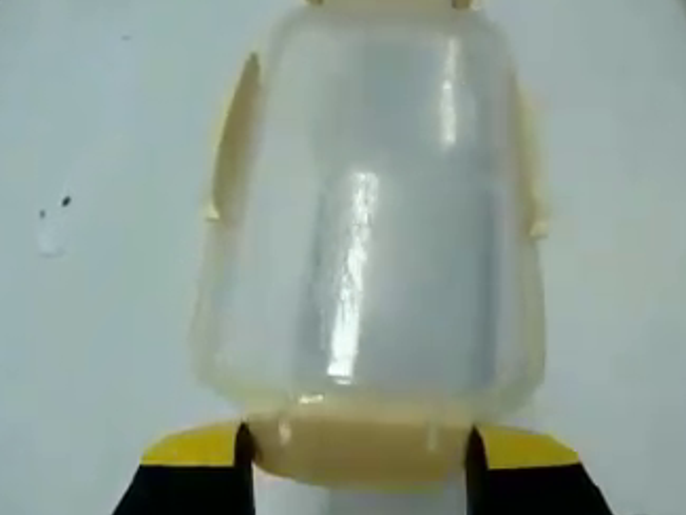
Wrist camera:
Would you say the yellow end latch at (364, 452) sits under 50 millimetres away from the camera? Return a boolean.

false

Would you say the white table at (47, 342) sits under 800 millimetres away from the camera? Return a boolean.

true

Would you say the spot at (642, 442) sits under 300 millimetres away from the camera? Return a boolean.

true

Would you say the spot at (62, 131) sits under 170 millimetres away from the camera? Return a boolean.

false

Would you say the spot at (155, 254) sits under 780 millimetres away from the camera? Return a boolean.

true

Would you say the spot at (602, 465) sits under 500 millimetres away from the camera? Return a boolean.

true

